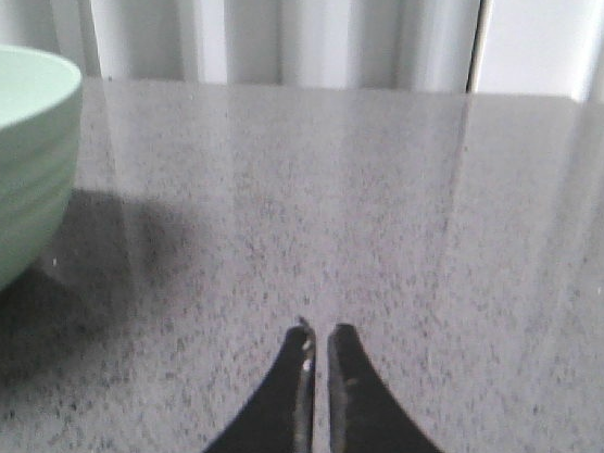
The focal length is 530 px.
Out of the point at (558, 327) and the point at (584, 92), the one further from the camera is the point at (584, 92).
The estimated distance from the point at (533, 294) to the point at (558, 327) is 26 millimeters.
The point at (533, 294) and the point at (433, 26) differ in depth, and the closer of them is the point at (533, 294).
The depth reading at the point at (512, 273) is 288 millimeters.
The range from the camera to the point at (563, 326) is 249 millimeters.
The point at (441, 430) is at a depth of 194 millimeters.
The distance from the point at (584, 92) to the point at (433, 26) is 191 millimeters.
